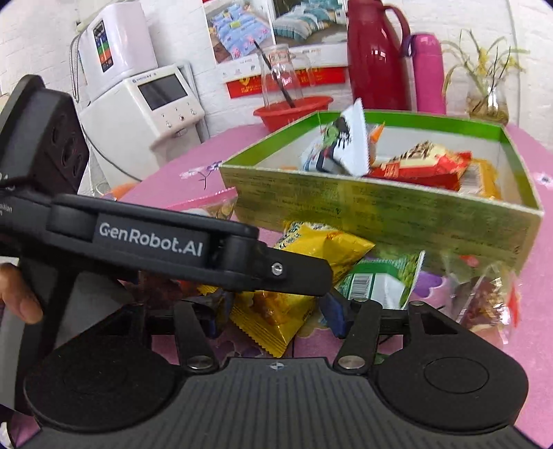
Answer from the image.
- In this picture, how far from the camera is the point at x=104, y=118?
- around 661 millimeters
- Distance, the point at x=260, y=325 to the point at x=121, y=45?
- around 826 millimeters
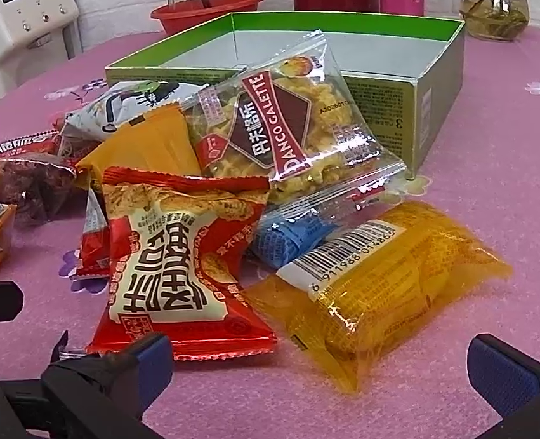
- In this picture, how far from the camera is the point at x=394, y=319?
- around 182 millimeters
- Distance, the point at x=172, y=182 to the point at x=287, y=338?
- around 90 millimeters
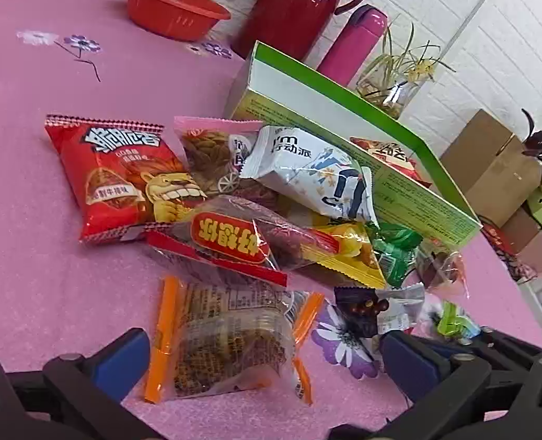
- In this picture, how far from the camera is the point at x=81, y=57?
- around 350 millimeters
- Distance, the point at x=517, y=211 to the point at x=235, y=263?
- around 1104 millimeters
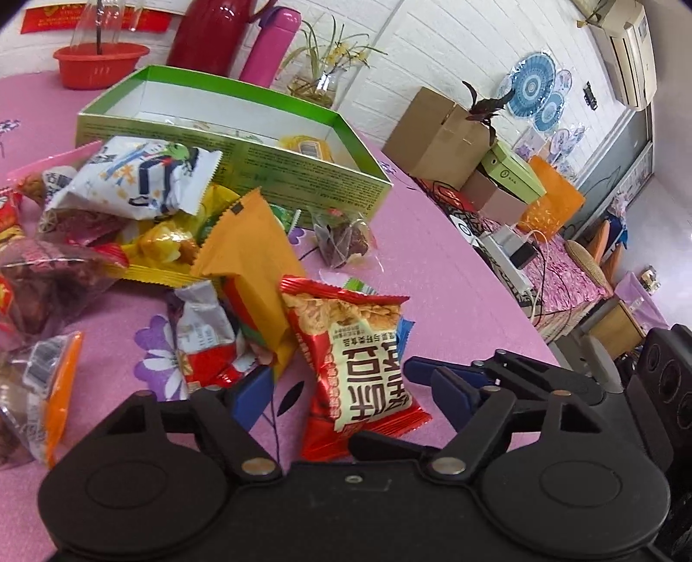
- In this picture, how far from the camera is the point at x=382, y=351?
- around 157 millimeters
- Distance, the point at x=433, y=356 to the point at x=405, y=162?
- around 734 millimeters
